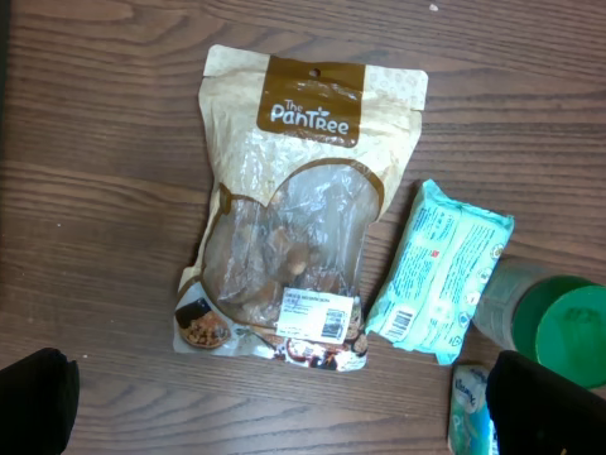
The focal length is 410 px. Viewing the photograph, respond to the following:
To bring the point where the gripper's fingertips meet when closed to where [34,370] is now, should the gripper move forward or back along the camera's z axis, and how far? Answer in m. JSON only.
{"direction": "back", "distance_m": 0.017}

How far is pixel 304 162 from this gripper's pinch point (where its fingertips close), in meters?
0.200

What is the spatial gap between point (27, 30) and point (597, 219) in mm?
457

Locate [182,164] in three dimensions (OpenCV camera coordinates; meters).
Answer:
(-0.091, -0.047, 0.301)

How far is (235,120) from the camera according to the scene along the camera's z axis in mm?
272

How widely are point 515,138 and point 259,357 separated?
0.860 feet

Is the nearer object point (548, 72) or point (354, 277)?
point (354, 277)

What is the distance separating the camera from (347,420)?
34.0 centimetres

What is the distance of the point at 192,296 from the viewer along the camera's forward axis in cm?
29.0

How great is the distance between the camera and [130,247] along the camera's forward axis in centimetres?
30.3

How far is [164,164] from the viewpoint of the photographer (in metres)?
0.299

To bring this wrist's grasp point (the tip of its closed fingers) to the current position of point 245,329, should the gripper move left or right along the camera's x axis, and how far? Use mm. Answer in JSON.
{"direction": "left", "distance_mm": 33}

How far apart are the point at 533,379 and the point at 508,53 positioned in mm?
308

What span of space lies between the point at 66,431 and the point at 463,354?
1.051ft

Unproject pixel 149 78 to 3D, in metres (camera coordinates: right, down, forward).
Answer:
(-0.113, -0.109, 0.291)

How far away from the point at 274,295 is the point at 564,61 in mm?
282

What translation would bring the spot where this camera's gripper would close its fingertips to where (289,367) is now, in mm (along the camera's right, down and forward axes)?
(-3, 78, 234)

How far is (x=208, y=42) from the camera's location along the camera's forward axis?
0.293 metres

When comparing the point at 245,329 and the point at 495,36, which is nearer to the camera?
the point at 245,329

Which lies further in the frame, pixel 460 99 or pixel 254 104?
pixel 460 99

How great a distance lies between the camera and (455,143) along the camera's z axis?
1.060 ft

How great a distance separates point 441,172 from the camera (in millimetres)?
324

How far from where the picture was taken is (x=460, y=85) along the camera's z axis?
0.319 meters

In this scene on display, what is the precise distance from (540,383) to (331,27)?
28.5cm

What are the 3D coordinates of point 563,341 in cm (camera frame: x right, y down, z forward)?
(15.6, 6.9, 25.8)
